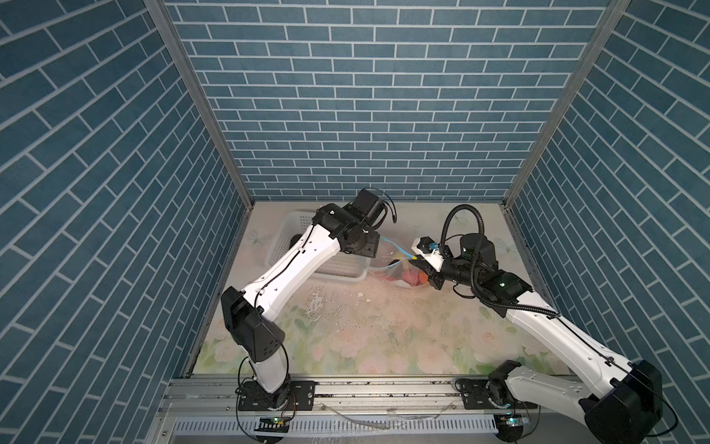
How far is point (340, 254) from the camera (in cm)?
105.3
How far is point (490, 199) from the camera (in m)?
1.279
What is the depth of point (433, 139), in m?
1.026
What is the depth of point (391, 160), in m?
1.108
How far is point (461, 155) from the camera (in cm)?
108.3
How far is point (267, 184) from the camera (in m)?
1.199
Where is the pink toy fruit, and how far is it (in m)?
(412, 275), 0.791 m
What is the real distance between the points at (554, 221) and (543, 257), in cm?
15.5
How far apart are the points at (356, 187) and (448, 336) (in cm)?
70.0
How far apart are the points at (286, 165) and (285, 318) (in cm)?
59.7
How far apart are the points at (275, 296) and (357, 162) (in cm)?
76.8
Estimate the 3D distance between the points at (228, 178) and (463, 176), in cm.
98.1
